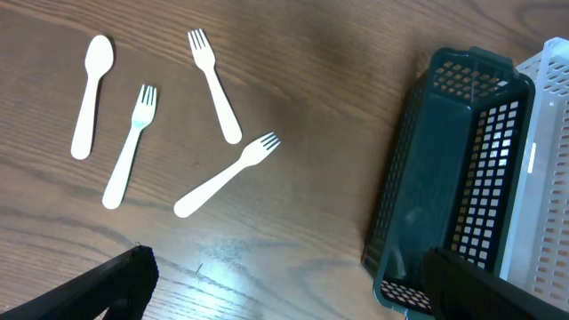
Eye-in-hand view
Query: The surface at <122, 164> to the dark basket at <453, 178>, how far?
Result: Approx. 0.443 meters.
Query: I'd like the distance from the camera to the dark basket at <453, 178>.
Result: Approx. 0.400 meters.
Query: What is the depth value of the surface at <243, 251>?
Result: Approx. 0.366 meters.
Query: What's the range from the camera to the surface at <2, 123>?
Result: Approx. 0.359 meters.
